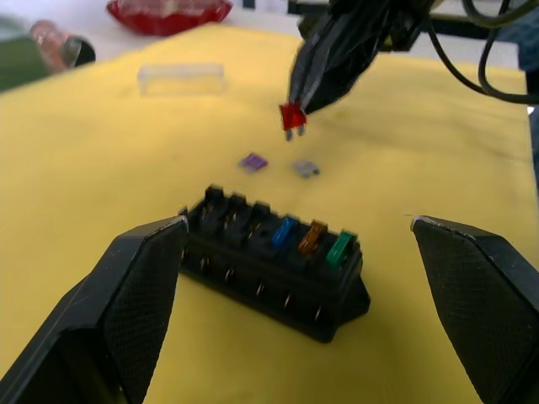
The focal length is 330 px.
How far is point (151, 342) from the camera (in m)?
0.07
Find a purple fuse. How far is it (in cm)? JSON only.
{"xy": [253, 162], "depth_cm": 27.4}
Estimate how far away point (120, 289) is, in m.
0.06
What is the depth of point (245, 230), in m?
0.17
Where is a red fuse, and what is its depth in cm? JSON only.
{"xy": [295, 118], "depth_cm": 17.1}
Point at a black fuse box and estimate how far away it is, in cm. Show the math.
Position in the image: (244, 252)
Edges: (252, 307), (295, 219)
Apparent size = √((295 − 252)² + (307 − 219)²) = 98 px
Real size ≈ 4.8 cm
Depth = focal length × real size / apparent size = 330 × 4.8 / 98 = 16.2 cm
